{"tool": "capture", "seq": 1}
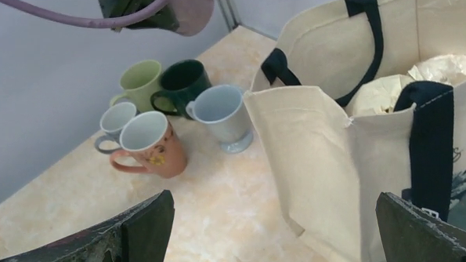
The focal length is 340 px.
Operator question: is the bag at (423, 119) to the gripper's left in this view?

no

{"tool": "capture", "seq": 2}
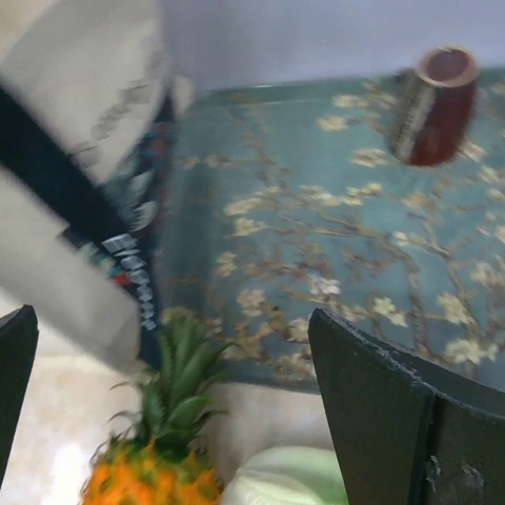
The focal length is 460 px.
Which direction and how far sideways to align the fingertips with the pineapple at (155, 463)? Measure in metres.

left 0.016 meters

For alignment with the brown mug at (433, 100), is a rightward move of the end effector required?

yes

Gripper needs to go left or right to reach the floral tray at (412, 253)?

right

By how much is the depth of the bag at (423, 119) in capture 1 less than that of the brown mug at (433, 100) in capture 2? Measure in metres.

0.076 meters

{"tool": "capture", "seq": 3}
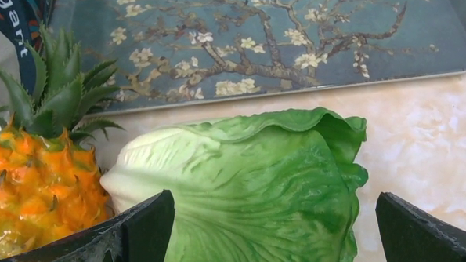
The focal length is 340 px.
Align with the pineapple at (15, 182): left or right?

left

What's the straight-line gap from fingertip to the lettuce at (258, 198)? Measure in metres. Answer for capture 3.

~0.038 meters

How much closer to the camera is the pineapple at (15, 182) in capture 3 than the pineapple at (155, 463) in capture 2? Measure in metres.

0.108 meters

